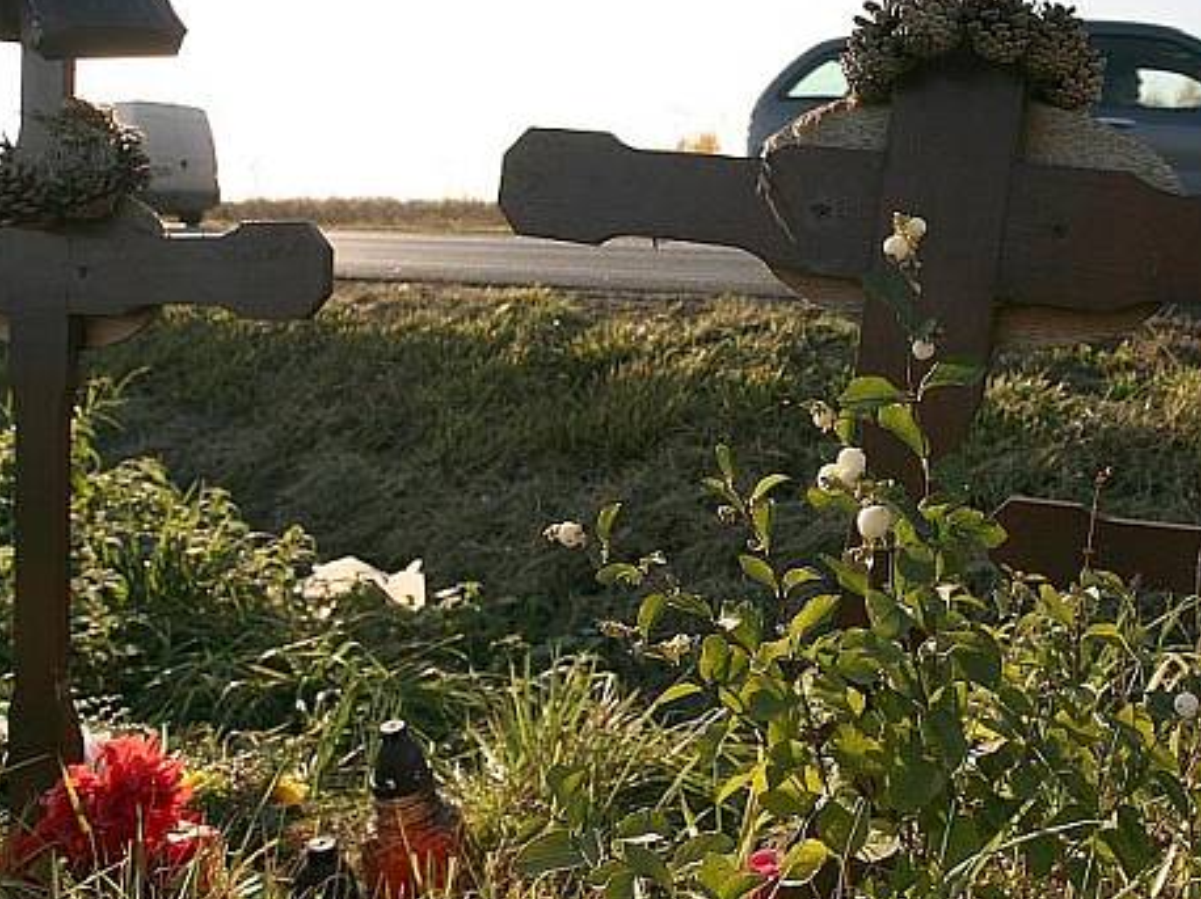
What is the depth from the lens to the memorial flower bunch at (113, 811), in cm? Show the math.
Edge pixels: (19, 834), (211, 834)
True span across the line of sight: about 35.9 cm
Span in pixels = 211 - 19 = 192 px
Focal length: about 1410 px
Distance = focal length * true span / span in pixels = 1410 * 35.9 / 192 = 263.6 cm
